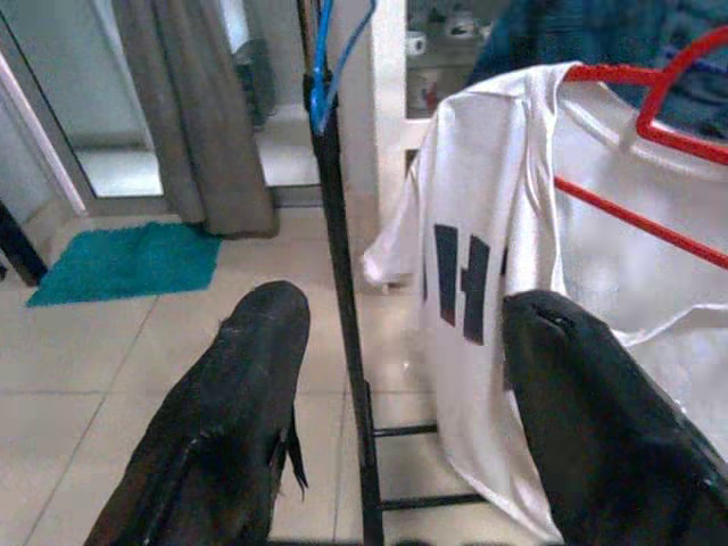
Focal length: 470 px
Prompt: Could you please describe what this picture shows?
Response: A white shirt with dark lettering hangs on a red hanger from a black rack, with two dark gripper fingers in front and a curtain, a glass door and a teal mat behind.

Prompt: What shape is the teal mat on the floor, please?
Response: The mat is roughly rectangular.

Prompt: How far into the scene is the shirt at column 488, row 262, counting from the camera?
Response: Looks like 41.1 cm.

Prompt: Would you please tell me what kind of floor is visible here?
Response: A light-coloured tiled floor.

